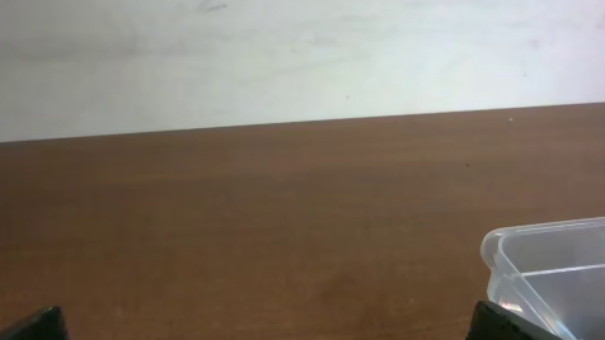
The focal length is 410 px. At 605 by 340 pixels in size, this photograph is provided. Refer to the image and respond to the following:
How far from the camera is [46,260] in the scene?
36.3 cm

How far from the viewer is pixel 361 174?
0.495 metres

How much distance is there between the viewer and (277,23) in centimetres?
56.9

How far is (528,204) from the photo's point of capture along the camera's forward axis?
1.439 feet

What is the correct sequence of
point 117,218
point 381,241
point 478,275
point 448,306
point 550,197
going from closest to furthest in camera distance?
point 448,306 → point 478,275 → point 381,241 → point 117,218 → point 550,197

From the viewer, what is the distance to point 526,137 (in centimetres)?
57.7

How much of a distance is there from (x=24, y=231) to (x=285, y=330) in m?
0.298

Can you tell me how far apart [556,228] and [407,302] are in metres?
0.120

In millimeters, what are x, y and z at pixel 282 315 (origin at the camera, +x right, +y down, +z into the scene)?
(-15, 111, 310)

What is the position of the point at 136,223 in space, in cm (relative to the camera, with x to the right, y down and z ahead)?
(-17.2, 5.6, 41.4)

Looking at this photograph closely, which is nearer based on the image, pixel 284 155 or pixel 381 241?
pixel 381 241

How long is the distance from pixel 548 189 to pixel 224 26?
1.453 feet

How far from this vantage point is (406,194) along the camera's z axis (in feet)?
1.502

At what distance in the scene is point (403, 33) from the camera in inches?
23.39

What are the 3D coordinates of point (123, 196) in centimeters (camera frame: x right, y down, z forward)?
(-20.6, 3.0, 46.1)

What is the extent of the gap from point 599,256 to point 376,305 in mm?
146

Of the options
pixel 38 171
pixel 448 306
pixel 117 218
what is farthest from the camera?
pixel 38 171

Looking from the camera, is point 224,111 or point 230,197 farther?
point 224,111

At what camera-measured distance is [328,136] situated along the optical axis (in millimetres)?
590

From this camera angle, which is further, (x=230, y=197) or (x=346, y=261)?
(x=230, y=197)

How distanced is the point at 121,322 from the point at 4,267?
0.149m

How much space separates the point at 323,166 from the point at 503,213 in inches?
8.00

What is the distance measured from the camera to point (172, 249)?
379 mm
